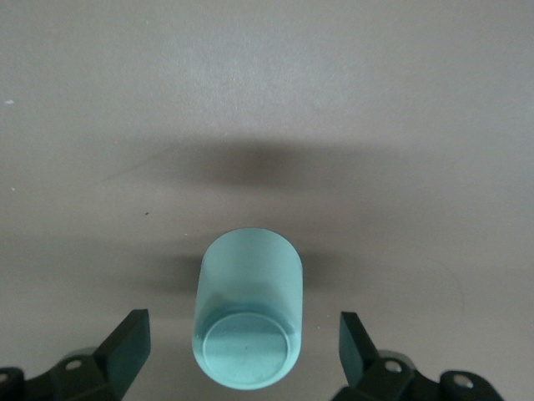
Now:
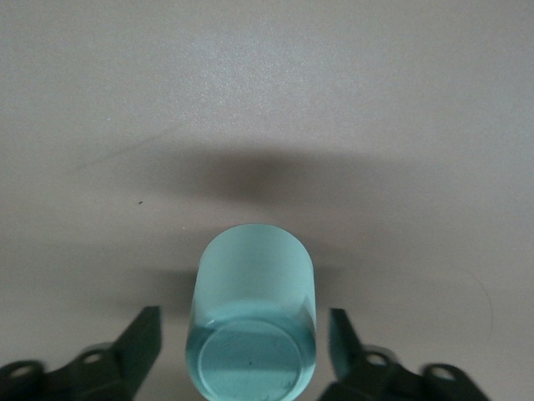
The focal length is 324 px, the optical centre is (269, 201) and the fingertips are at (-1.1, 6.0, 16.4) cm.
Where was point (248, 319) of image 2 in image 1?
[244, 313]
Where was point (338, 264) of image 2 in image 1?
[326, 251]
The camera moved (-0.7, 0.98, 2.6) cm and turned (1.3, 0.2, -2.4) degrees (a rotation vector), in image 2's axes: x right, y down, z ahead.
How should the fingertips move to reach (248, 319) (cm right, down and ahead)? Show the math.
Match in image 1: (244, 313)
Lens distortion: small, but the parallax is too slight for a reliable depth
Depth by eye ≈ 12.9 cm
Right of the camera = (x - centre x) · depth / focal length = (248 - 269) · 12.9 / 324 = -0.8 cm
Down from the camera = (y - centre y) · depth / focal length = (319 - 201) · 12.9 / 324 = 4.7 cm
From the fingertips = (right, down, depth) - fingertips = (-0.8, 4.7, 12.9) - (-1.1, 6.0, 16.4) = (0.3, -1.3, -3.5) cm
Would closing now pinch that exact spot? maybe
